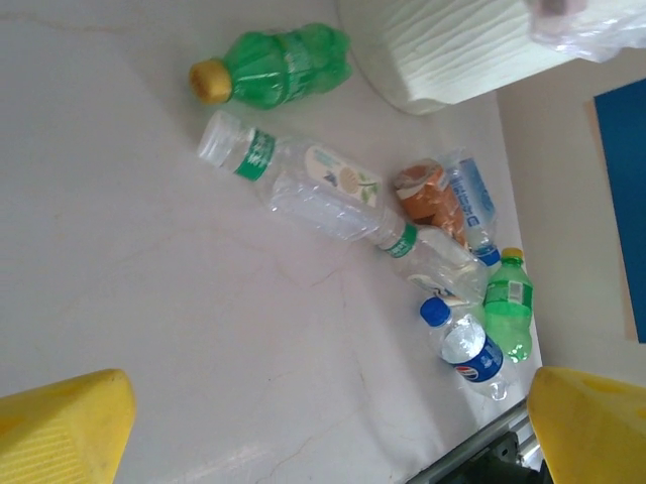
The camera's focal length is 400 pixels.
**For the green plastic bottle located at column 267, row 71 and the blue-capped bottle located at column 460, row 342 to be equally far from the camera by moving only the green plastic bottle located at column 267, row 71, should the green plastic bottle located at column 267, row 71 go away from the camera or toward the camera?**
away from the camera

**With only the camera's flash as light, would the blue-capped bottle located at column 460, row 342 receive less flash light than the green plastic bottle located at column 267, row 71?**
yes

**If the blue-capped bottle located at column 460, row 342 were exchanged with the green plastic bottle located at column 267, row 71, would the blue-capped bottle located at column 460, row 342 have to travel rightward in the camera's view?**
no

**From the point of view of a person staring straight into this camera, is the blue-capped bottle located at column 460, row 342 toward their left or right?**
left

